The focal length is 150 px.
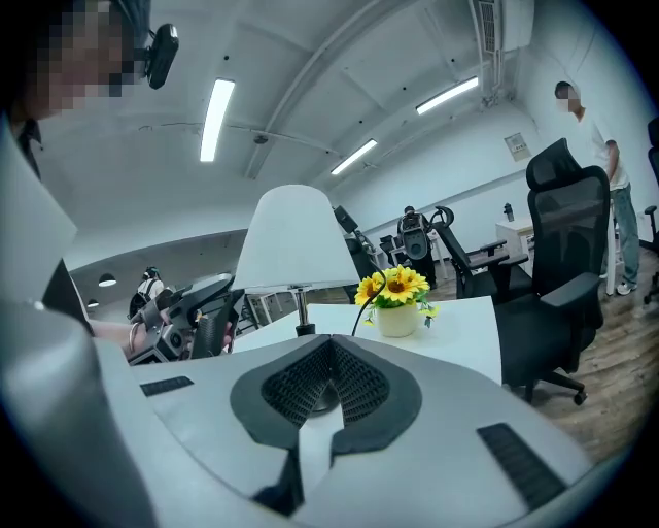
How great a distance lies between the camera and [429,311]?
289 mm

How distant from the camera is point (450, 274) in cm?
245.2

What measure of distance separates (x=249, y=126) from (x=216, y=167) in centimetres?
124.0

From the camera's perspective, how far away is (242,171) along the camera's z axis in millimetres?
3128

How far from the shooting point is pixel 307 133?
2635mm

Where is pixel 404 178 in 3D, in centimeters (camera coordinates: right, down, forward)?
(182.8, -201.3, 345.0)

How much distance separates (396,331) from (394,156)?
4.409m

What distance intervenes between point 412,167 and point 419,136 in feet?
2.536

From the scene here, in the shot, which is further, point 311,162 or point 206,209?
point 311,162

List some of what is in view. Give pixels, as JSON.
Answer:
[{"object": "lamp", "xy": [298, 241]}]

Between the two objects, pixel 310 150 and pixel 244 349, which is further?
pixel 310 150

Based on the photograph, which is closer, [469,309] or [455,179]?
[469,309]

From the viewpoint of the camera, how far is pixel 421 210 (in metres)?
3.393

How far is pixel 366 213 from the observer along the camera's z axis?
4.551m

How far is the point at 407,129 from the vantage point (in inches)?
106.49

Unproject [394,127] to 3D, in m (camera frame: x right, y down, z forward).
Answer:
(1.369, -2.833, 2.621)

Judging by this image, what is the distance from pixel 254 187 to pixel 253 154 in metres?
0.940

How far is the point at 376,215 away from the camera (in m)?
4.314
